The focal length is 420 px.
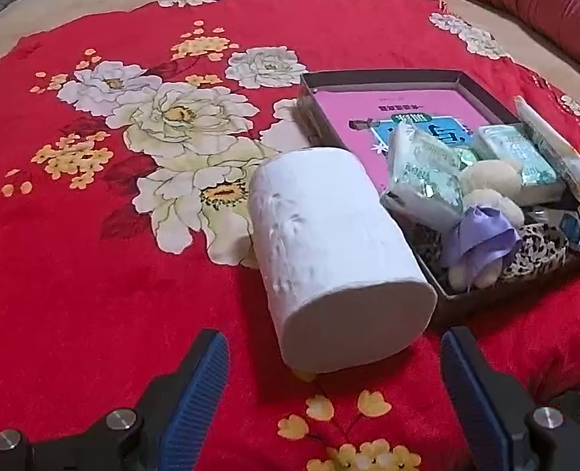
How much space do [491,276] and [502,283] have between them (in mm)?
30

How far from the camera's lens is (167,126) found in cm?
42.0

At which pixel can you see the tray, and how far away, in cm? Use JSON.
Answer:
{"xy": [450, 296], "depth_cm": 24.3}

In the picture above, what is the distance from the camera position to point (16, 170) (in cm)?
35.9

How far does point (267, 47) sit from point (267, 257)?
0.425m

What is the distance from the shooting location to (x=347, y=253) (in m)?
0.211

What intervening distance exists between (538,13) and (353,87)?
65.2 cm

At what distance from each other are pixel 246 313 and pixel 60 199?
0.208 metres

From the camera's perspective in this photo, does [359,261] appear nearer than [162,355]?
Yes

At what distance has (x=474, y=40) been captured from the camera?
639 mm

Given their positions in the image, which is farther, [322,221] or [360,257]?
[322,221]

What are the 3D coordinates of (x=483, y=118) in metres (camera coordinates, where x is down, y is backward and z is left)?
(-0.142, -0.452, -0.231)

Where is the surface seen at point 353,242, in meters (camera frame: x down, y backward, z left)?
(0.004, -0.217, -0.033)

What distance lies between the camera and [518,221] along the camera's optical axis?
0.236 m

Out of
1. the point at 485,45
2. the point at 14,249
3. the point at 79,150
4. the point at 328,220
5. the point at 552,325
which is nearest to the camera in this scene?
the point at 328,220

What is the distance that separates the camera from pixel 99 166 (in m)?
0.371

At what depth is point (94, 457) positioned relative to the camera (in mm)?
68

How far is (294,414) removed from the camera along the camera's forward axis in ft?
0.747
